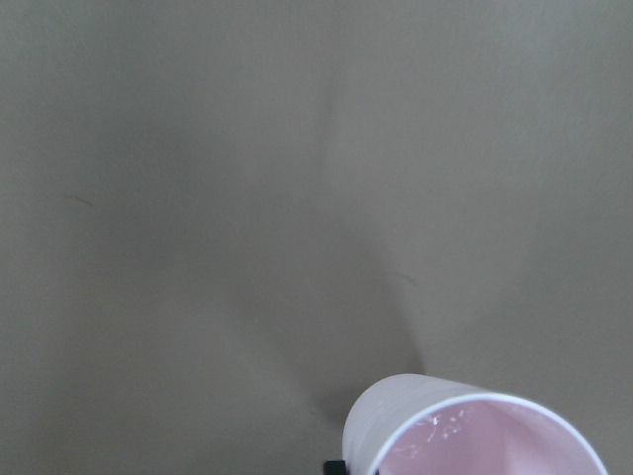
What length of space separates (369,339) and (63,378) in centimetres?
16.4

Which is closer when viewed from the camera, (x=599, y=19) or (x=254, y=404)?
(x=254, y=404)

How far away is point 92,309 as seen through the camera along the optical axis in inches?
9.64

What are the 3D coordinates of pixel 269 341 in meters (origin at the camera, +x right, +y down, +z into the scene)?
(-0.026, 0.055, 0.251)

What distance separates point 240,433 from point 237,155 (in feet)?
0.50

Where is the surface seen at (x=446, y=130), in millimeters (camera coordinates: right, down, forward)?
(74, -63, 261)

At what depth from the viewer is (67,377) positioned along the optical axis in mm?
243

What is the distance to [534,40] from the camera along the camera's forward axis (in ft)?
0.87

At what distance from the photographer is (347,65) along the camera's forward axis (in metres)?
0.26

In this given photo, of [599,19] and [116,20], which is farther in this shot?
[599,19]

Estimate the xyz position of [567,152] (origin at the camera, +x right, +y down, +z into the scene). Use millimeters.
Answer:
(145, -51, 266)

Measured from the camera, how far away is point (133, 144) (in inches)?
9.81

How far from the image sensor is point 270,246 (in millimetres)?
253

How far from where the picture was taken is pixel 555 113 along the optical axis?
0.27m

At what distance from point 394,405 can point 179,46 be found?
8.53 inches

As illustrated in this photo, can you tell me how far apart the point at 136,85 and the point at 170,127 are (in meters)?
0.03

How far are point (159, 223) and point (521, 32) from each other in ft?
0.76

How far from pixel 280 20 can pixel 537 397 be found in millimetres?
257

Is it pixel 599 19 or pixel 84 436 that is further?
pixel 599 19

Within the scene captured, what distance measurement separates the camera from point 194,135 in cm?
25.2

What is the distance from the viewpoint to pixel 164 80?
9.89 inches
